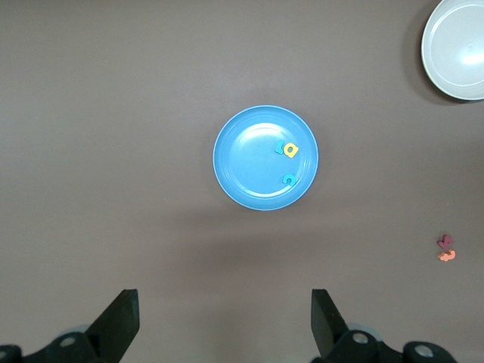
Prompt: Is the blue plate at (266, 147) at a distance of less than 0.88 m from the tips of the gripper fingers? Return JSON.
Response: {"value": true}

